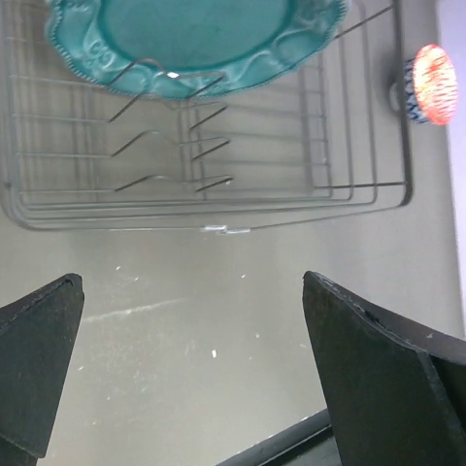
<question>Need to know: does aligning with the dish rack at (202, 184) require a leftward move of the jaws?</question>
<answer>No.</answer>
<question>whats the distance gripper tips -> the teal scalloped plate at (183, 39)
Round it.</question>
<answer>Approx. 22 centimeters.</answer>
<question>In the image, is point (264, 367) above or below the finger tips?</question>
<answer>Below.</answer>
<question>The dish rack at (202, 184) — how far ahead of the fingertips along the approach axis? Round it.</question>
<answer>Approx. 22 centimeters.</answer>
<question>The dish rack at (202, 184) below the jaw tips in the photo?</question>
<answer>No.</answer>
